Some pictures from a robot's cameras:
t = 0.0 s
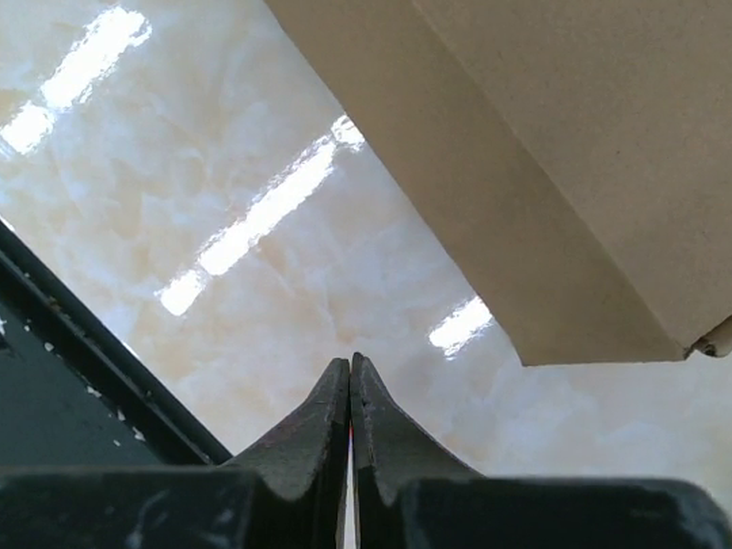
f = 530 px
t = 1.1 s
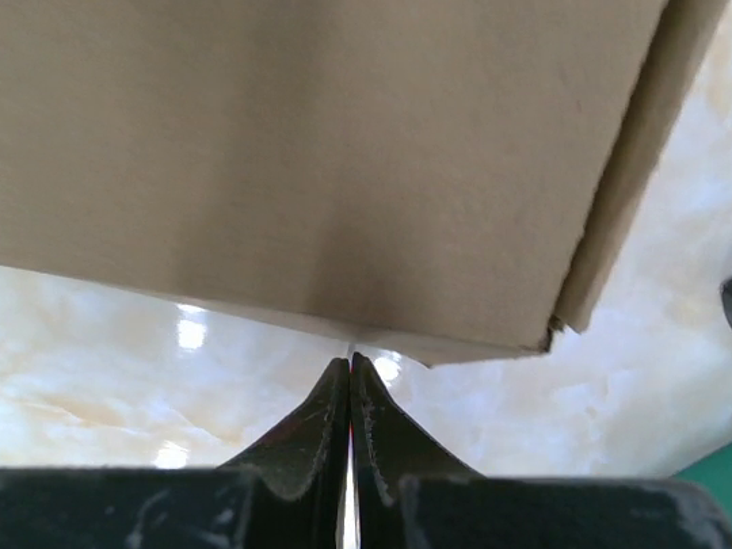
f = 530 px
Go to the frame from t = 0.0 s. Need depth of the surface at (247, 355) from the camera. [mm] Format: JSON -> {"result_mm": 193}
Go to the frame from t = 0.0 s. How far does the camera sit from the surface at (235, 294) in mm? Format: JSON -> {"result_mm": 189}
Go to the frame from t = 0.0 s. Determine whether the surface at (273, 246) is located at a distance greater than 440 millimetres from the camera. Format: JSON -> {"result": false}
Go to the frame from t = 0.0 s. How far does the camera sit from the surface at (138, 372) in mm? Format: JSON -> {"result_mm": 196}
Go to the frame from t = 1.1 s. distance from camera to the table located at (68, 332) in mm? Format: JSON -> {"result_mm": 143}
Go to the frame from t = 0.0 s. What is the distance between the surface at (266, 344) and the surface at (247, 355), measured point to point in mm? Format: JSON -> {"result_mm": 8}
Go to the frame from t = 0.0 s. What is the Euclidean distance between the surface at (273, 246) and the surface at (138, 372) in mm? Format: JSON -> {"result_mm": 71}
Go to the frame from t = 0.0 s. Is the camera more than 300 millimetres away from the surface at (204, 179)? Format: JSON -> {"result": false}
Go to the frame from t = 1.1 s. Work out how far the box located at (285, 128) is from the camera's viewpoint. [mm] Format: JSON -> {"result_mm": 77}
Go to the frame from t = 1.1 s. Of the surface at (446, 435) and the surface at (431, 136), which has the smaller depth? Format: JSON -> {"result": "surface at (431, 136)"}
